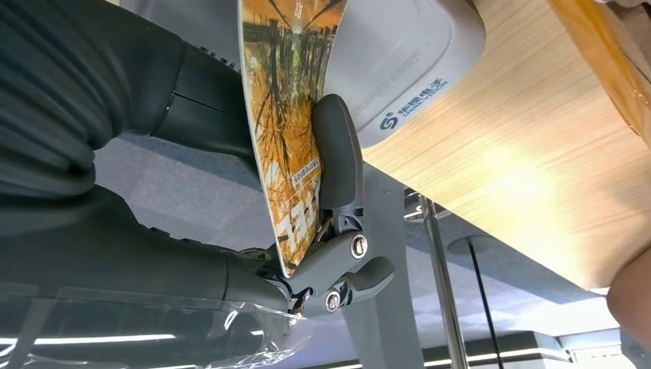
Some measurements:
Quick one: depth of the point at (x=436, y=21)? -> 10.9 centimeters
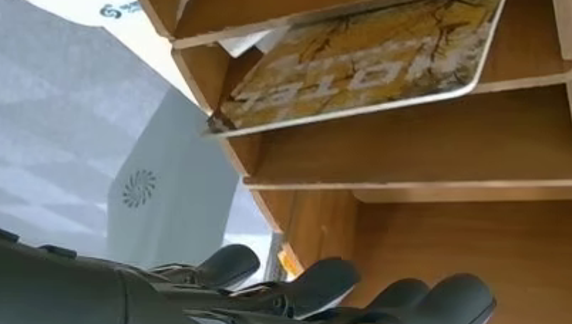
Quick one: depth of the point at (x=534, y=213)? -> 19.9 centimeters
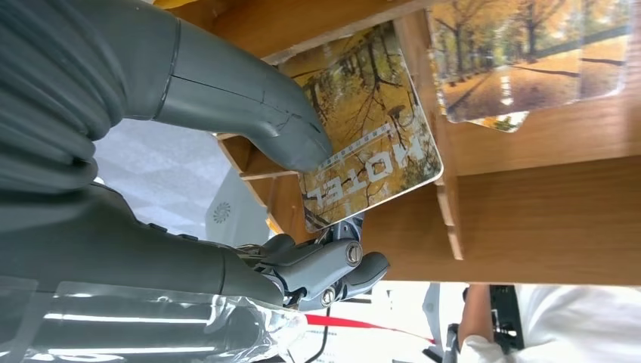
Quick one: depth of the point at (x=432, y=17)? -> 12.6 centimeters
